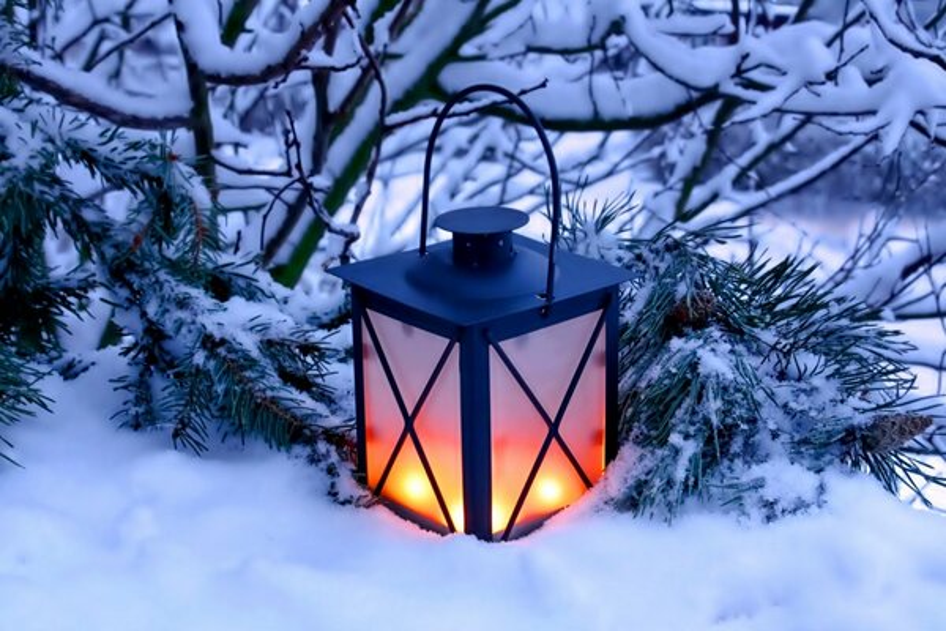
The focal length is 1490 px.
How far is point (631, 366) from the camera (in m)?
0.847
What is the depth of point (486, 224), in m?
0.767
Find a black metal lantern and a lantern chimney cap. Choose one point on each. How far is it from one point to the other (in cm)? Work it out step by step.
Black metal lantern: pixel (483, 366), depth ≈ 74.1 cm
Lantern chimney cap: pixel (481, 221), depth ≈ 77.3 cm
Offset across the image ≈ 7.4 cm
Depth offset = 77.3 - 74.1 = 3.2 cm
Distance = √(offset across the image² + depth offset²) = √(7.4² + 3.2²) = 8.1 cm
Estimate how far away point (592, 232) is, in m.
0.898
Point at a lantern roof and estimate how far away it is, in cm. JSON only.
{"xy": [480, 284], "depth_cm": 75.7}
